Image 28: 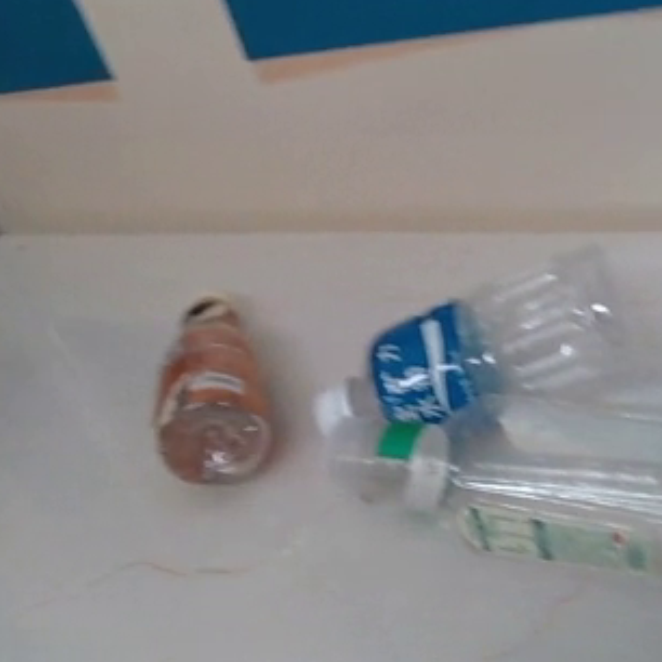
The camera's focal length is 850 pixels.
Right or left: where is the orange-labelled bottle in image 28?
left

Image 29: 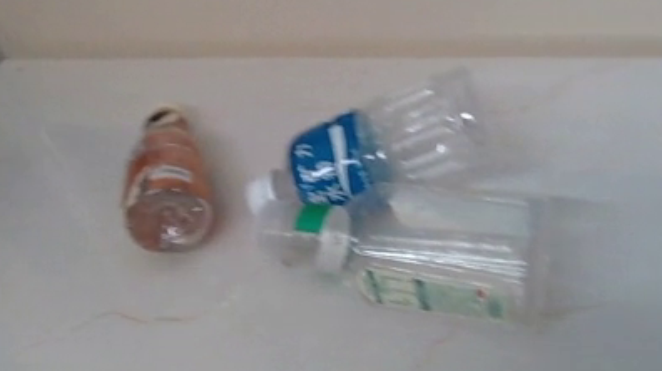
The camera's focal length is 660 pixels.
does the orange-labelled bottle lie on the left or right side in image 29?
left

